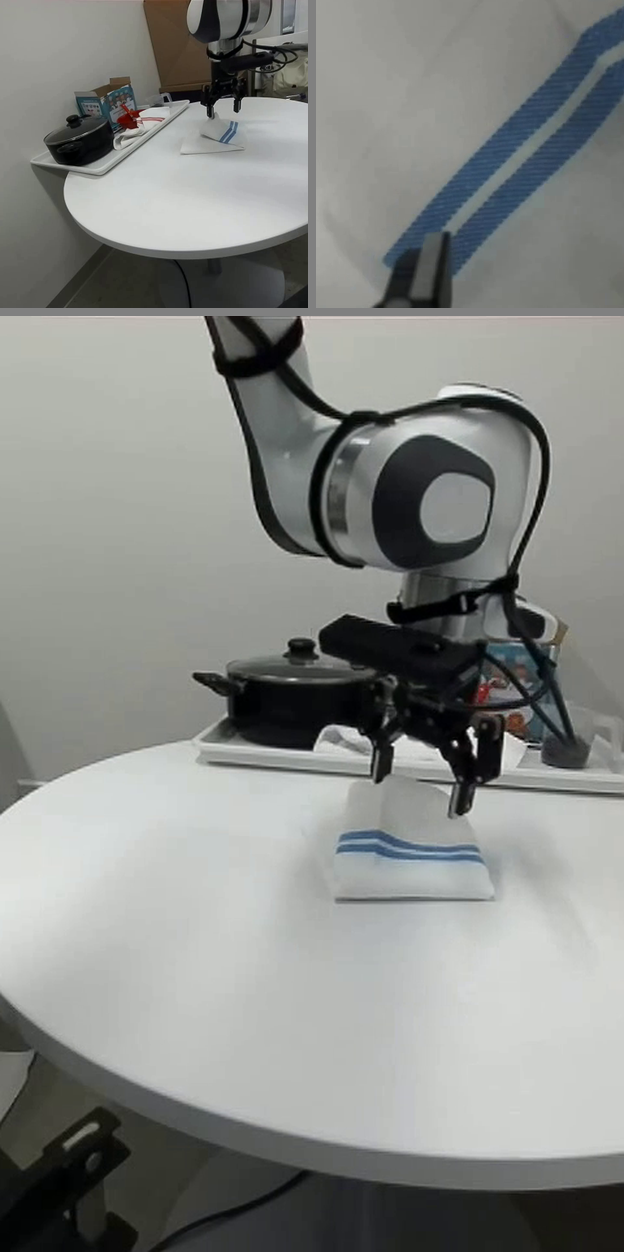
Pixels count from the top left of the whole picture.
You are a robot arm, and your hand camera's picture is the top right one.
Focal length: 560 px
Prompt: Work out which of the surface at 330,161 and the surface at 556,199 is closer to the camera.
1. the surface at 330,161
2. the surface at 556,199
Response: 2.

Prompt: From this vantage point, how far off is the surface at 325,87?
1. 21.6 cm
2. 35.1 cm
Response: 1.

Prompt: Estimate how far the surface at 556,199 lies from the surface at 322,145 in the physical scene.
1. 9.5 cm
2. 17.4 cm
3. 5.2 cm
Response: 1.

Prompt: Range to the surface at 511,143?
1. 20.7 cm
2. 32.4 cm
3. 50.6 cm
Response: 1.

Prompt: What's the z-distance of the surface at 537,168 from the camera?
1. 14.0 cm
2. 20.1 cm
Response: 2.

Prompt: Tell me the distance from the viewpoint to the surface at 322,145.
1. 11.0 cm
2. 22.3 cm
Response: 2.

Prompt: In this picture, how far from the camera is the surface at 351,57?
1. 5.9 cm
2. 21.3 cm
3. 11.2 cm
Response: 2.

